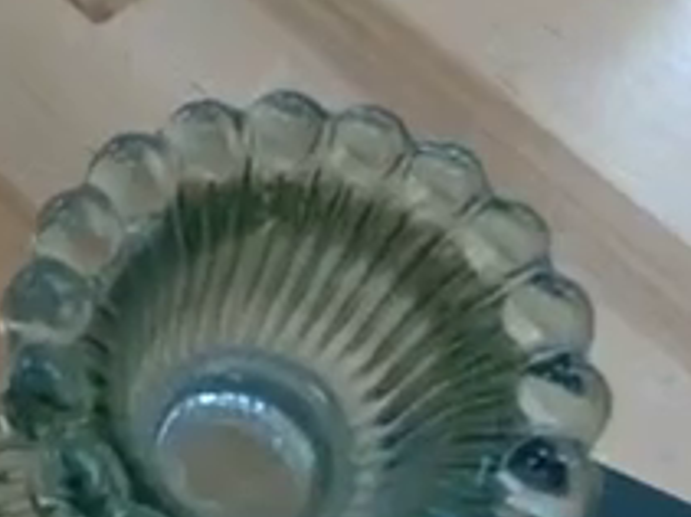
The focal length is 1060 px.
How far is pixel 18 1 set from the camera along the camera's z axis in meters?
0.186

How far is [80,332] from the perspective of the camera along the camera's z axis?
0.248ft

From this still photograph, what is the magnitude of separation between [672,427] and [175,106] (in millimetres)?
94

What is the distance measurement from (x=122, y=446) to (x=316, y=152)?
0.090 ft

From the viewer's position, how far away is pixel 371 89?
0.631ft

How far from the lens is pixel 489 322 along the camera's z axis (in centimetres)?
8.6

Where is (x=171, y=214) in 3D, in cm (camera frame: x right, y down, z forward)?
(-1.4, -0.3, 8.2)

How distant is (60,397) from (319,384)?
0.027 m

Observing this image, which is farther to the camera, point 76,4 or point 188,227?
point 76,4

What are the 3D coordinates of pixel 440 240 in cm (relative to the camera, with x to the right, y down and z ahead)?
(0.7, -0.1, 8.7)

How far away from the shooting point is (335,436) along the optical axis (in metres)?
0.096

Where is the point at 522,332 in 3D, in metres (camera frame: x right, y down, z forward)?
(0.013, 0.006, 0.085)

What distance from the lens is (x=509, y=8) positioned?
0.208 meters

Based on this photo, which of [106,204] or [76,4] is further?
[76,4]

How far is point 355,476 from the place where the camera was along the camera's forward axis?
93mm

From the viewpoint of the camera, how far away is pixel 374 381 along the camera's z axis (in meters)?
0.094

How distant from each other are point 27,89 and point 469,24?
8.1 cm

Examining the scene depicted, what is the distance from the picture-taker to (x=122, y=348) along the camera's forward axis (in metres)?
0.082

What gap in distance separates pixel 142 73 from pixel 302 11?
0.106ft

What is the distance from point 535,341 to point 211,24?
12.3 cm

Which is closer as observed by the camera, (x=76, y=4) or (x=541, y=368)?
(x=541, y=368)
